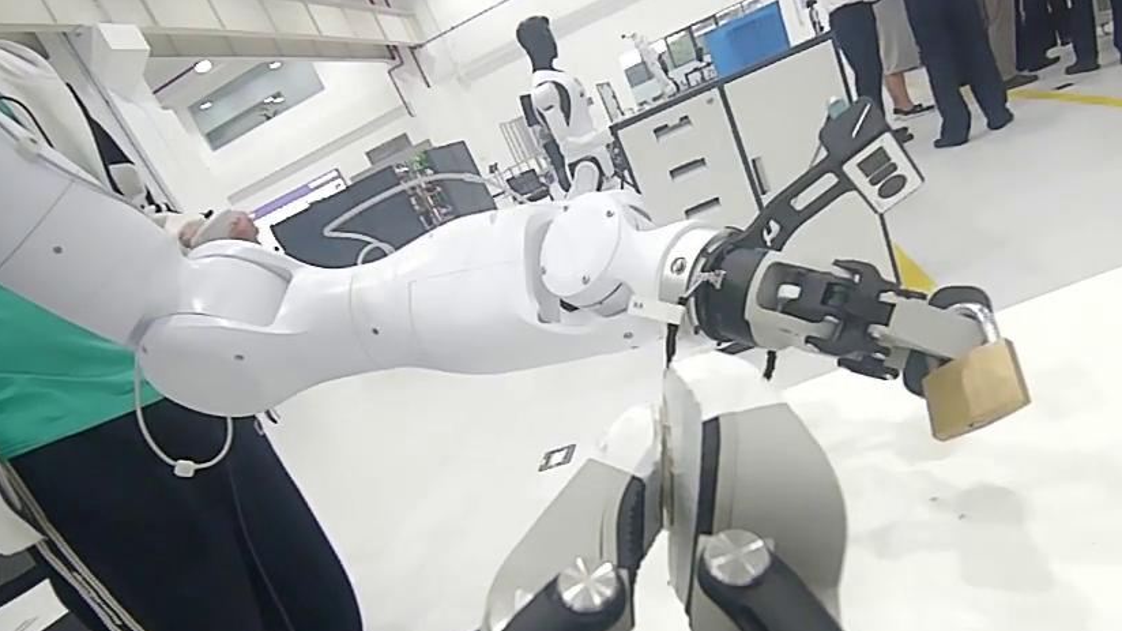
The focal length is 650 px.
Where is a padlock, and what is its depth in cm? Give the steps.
Pixel: (971, 390)
Endpoints: (924, 382), (1014, 351)
Span in pixels = sqrt((1014 - 924)^2 + (382 - 351)^2) = 95 px
Physical span: about 4.7 cm
Depth = focal length * physical span / span in pixels = 650 * 4.7 / 95 = 32.2 cm
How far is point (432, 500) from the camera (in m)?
2.468
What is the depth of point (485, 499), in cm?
232.4
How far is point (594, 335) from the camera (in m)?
0.450
